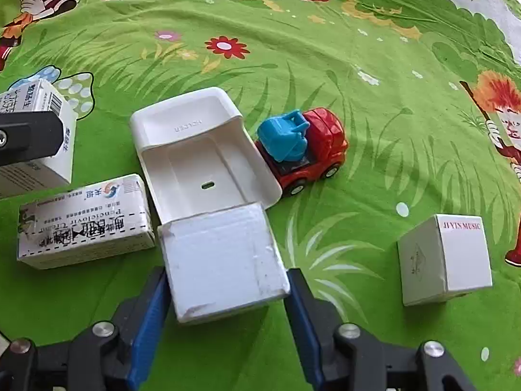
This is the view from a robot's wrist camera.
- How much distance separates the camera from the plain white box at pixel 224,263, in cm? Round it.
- 11 cm.
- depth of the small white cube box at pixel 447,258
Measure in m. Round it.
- 0.11 m.
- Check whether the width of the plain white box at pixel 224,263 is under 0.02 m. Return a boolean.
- False
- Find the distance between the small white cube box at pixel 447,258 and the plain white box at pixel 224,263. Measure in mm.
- 105 mm.
